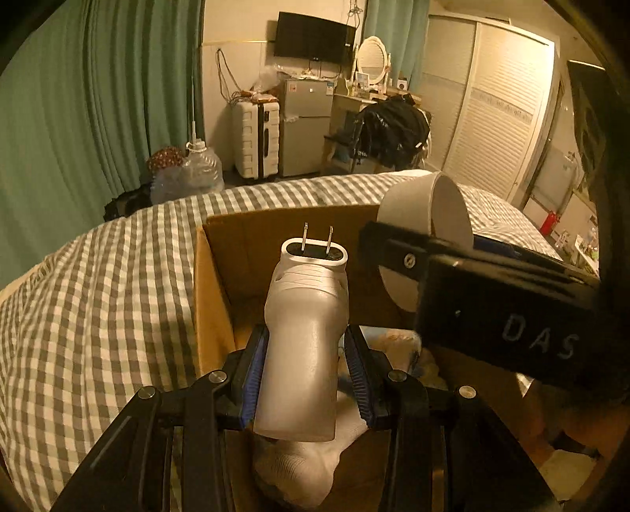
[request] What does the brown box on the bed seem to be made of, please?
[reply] The box seems to be made of cardboard.
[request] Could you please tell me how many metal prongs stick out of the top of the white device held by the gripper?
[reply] Two prongs
[request] Using depth, how far is pixel (293, 214) from pixel (177, 117)?
[reply] Approximately 203.4 centimeters
[request] Looking at this photo, is pixel (176, 312) or the spot at (310, 469) farther from where the picture was taken?
[reply] Pixel (176, 312)
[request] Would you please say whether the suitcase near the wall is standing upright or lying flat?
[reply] Standing upright
[request] Compute the norm of the vector from the spot at (310, 469) to pixel (359, 211).
[reply] Approximately 18.3 centimeters
[request] Which one is closer up, pixel (179, 262) or pixel (359, 211)?
[reply] Pixel (359, 211)
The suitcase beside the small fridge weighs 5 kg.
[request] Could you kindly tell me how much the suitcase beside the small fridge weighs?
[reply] 5 kg
